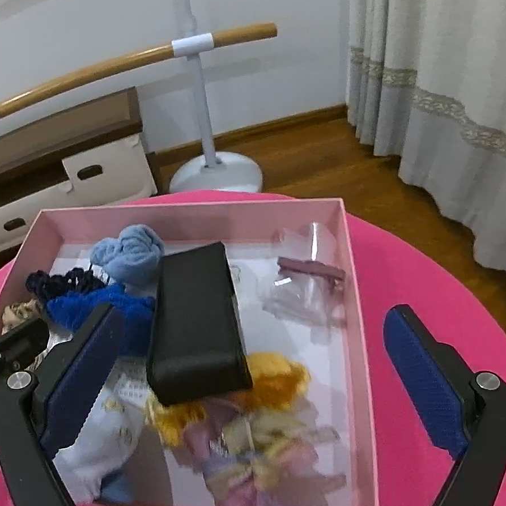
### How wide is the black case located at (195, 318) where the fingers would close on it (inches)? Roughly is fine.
About 2 in.

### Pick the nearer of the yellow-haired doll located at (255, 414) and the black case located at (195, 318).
the yellow-haired doll

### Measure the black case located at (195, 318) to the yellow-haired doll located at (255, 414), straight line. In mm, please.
65 mm

